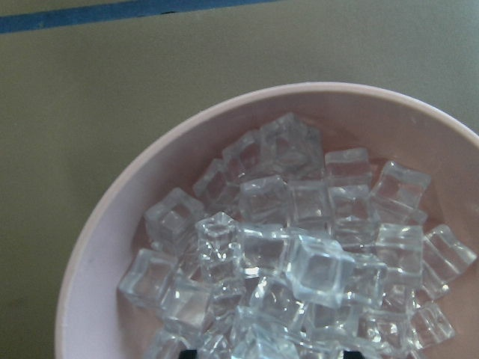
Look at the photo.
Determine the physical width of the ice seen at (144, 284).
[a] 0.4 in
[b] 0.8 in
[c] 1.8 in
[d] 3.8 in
b
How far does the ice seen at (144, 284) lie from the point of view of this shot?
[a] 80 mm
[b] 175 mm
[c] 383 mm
b
